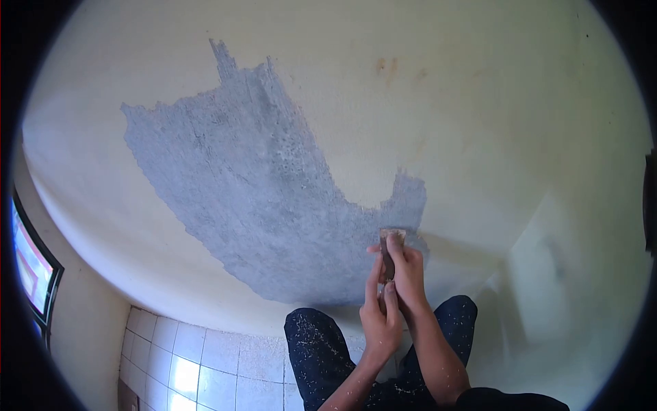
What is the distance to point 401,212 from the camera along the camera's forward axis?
1.165 ft

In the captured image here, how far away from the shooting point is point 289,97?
22.1 centimetres

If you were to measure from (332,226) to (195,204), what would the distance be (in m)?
0.261

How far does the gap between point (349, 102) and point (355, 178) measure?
0.113m

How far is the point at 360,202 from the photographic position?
1.101ft

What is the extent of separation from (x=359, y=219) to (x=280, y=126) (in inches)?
7.96

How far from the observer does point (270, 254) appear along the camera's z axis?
435 millimetres

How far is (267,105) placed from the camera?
0.743 feet

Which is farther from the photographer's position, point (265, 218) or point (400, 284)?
point (265, 218)

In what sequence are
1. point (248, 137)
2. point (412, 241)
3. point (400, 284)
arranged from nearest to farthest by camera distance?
point (248, 137)
point (400, 284)
point (412, 241)

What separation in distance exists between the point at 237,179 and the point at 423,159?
0.918 ft

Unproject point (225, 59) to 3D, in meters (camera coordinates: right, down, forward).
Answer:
(-0.128, -0.168, 0.178)

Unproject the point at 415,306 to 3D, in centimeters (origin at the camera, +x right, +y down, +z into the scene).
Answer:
(13.4, 17.3, 30.8)

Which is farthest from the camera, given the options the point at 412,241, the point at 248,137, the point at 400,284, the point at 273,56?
the point at 412,241

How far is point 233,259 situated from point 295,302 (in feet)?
0.969

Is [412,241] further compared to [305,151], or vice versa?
[412,241]

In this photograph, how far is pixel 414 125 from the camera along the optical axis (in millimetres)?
245

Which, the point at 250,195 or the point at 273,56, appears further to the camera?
the point at 250,195

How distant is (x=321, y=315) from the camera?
0.580 meters

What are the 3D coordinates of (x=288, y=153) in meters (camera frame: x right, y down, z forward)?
(-0.064, -0.068, 0.273)

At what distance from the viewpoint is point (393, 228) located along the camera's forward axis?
1.225 ft

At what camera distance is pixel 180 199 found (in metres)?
0.321

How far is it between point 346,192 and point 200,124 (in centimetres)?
23.9
